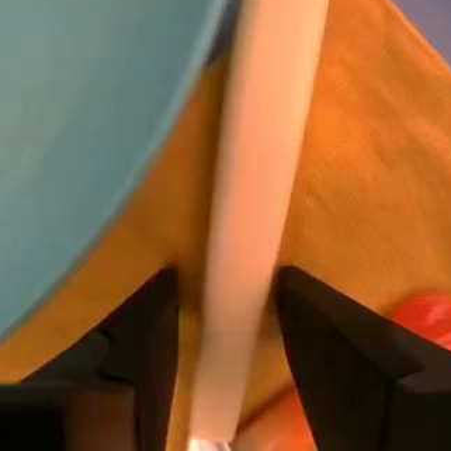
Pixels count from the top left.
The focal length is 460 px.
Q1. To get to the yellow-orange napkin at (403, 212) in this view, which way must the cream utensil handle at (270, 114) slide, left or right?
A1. right

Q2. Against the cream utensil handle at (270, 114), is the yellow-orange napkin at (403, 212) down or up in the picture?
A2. down

